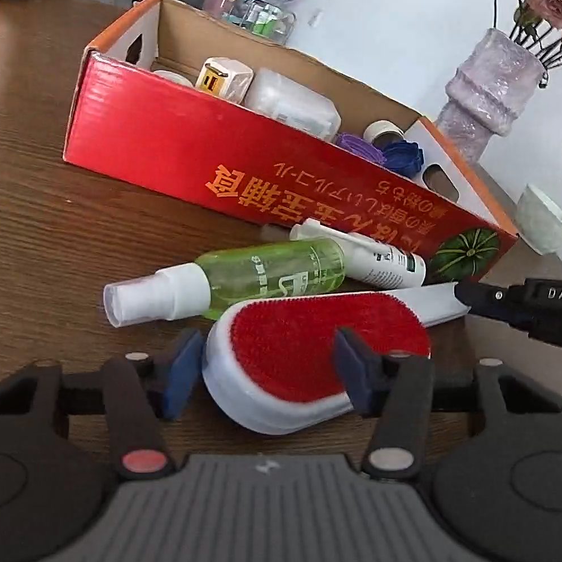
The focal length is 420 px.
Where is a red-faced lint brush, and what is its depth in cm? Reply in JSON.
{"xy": [317, 337], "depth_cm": 16.5}
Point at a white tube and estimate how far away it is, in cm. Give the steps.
Location: (361, 257)
Endpoints: (349, 278), (364, 236)
Size in pixels = √((364 − 349)² + (278 − 236)²) = 45 px
Actual size ≈ 2.7 cm
Depth = focal length × actual size ÷ size in pixels = 420 × 2.7 ÷ 45 = 25.2 cm
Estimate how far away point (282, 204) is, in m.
0.26
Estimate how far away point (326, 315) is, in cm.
17.8
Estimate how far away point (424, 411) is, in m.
0.07
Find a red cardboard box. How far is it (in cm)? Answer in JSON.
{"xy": [215, 152], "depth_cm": 22.7}
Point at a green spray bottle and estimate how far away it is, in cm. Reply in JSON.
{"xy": [266, 279], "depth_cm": 19.2}
